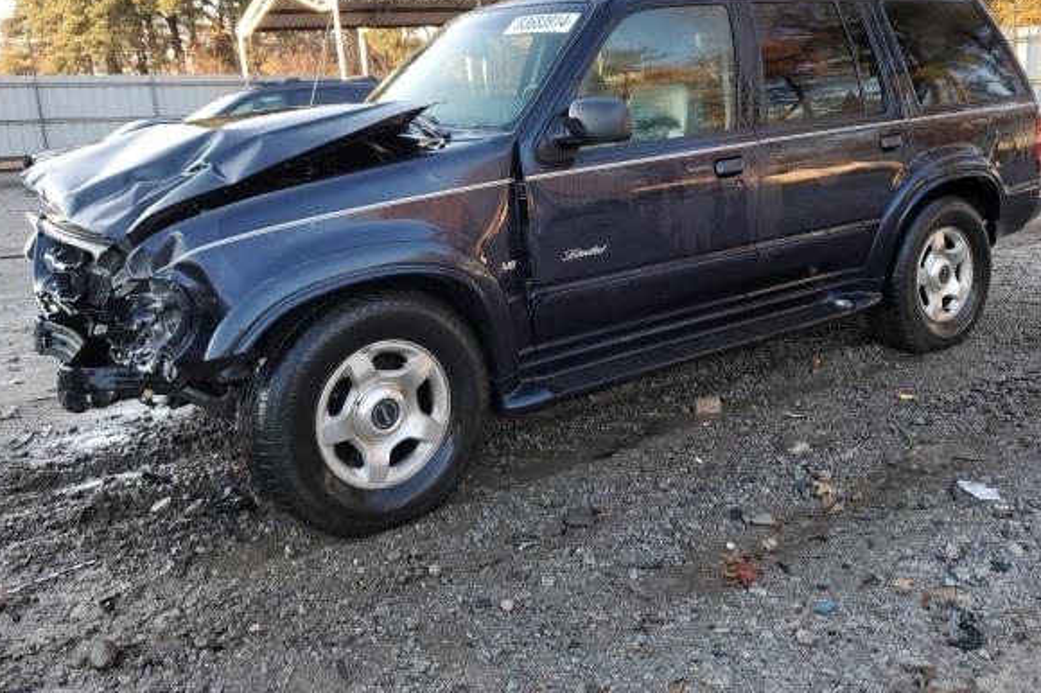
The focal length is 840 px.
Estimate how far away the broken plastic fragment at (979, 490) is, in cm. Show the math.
Opposite edges: (956, 482), (1001, 499)
Physical span ≈ 18.6 cm
Span in pixels = √((1001 − 956)² + (499 − 482)²) = 48 px
Depth = focal length × physical span / span in pixels = 840 × 18.6 / 48 = 325.5 cm
